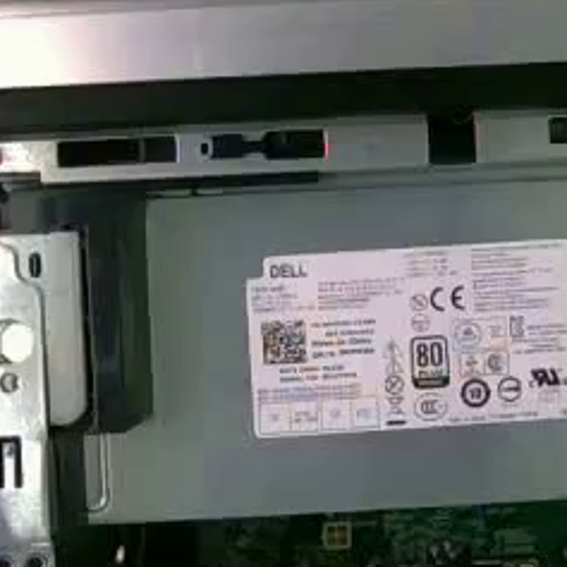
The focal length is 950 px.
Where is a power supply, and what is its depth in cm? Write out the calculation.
Pixel: (381, 340)
Opposite edges: (350, 184), (367, 509)
Apparent size = √((367 − 350)² + (509 − 184)²) = 325 px
Physical size ≈ 7.7 cm
Depth = focal length × physical size / apparent size = 950 × 7.7 / 325 = 22.5 cm
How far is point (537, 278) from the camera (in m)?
0.225
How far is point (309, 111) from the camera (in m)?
0.215
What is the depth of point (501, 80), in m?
0.216
